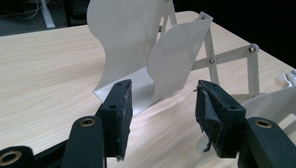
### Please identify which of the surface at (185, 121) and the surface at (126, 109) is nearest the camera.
surface at (126, 109)

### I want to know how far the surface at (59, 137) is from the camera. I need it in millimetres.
243

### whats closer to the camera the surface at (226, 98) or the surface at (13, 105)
surface at (226, 98)

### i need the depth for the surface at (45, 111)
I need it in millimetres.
270

